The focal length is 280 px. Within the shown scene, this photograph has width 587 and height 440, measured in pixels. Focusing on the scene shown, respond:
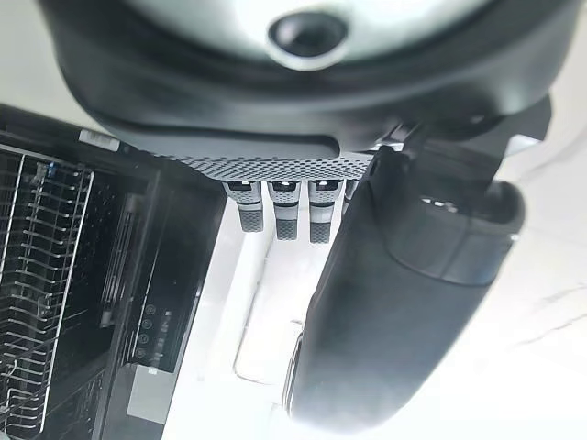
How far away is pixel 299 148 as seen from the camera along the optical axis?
6.1cm

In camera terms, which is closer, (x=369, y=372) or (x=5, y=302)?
(x=369, y=372)

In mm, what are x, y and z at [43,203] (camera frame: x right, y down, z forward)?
(-405, -42, 426)

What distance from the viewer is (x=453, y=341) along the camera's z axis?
0.216 feet

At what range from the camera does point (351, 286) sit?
2.57 inches

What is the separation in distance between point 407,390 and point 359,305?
3.0cm

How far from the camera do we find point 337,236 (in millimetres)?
70

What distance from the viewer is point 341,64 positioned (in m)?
0.045

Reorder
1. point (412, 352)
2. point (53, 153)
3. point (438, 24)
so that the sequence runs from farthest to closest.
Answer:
1. point (53, 153)
2. point (412, 352)
3. point (438, 24)

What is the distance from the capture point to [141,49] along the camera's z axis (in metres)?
0.044

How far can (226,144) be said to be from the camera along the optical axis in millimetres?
59

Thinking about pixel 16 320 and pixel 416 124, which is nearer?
pixel 416 124

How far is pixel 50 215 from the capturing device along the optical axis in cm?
43.1

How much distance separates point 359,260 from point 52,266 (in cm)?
56.9

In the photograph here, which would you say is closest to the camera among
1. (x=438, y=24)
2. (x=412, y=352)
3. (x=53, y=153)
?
(x=438, y=24)

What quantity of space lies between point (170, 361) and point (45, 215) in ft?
0.982

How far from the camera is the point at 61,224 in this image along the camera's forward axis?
43.6cm

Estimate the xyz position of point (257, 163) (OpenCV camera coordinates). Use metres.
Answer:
(-0.018, -0.025, 0.104)

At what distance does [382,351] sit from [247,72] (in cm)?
6.7

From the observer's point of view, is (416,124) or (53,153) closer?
(416,124)

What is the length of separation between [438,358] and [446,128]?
5.4 centimetres

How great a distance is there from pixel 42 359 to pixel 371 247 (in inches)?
24.97

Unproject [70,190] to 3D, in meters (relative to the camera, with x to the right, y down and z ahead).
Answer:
(-0.363, -0.063, 0.427)
